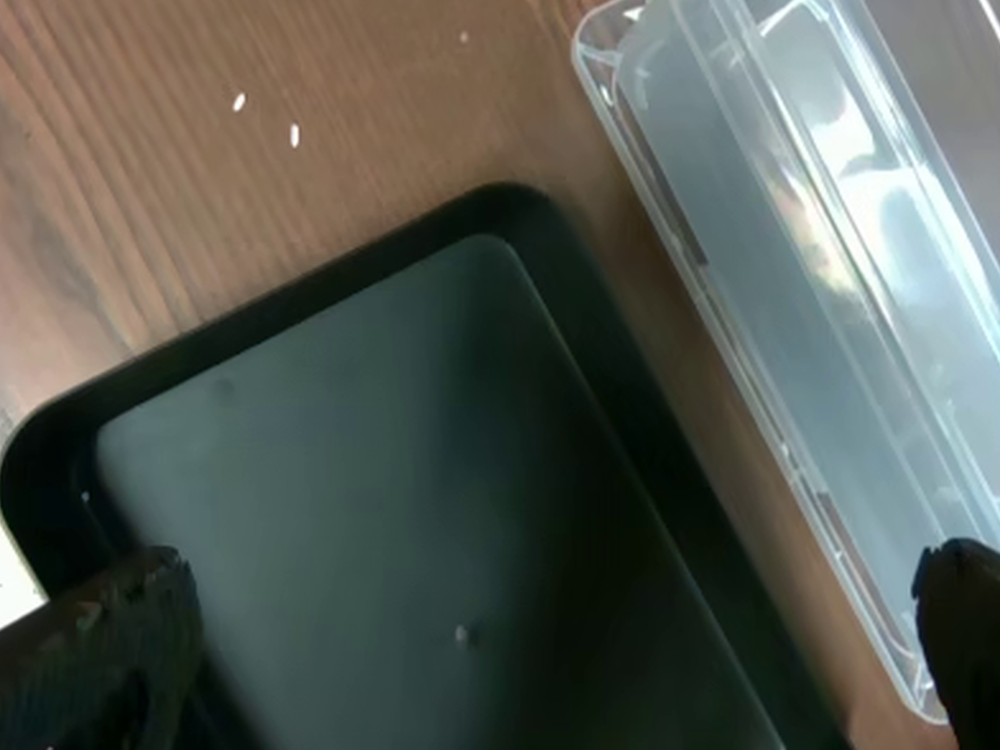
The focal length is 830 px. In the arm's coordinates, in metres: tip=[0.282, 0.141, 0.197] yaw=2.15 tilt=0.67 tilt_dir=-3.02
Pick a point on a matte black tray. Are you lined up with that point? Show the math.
Matte black tray: at (396, 447)
Where the gripper would land if lowered vertically: (353, 465)
Error right in the picture ≈ 0.014 m
Error up in the picture ≈ 0.007 m
Picture right, in the arm's axes = (cos(yaw), sin(yaw)) = (cos(2.15), sin(2.15)) = (-0.547, 0.837)
Picture up, in the arm's axes = (-sin(yaw), cos(yaw)) = (-0.837, -0.547)
Move = error right * picture right + error up * picture up = 0.014 * (-0.547, 0.837) + 0.007 * (-0.837, -0.547) = (-0.014, 0.008) m
Target = tip + move = (0.282, 0.141) + (-0.014, 0.008) = (0.268, 0.149) m
Length of the move = sqrt((-0.014)^2 + 0.008^2) = 0.016 m
Lined up (within 0.02 m)? 0.016 < 0.02, so yes
